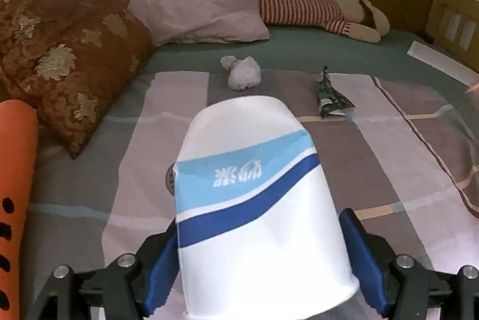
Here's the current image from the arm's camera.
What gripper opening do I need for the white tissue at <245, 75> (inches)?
2.4 inches
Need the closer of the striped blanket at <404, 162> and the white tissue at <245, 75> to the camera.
The striped blanket
